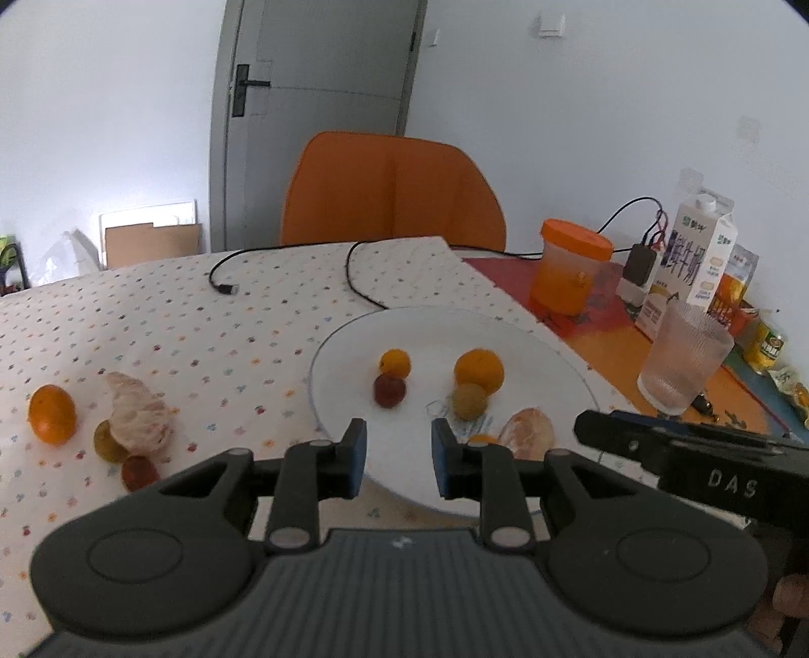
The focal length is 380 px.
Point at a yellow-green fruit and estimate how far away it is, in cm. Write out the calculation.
Pixel: (470, 403)
Endpoints: (469, 383), (469, 420)
Apparent span = 420 − 383 = 37 px
Real span ≈ 2.7 cm
Distance = focal length × real span ÷ apparent span = 380 × 2.7 ÷ 37 = 27.7 cm
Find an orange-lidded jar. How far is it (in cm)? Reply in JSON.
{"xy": [574, 252], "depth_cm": 42.1}
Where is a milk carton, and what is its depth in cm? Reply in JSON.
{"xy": [701, 243], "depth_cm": 36.2}
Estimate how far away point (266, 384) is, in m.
0.275
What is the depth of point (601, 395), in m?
0.324
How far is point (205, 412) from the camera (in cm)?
24.0
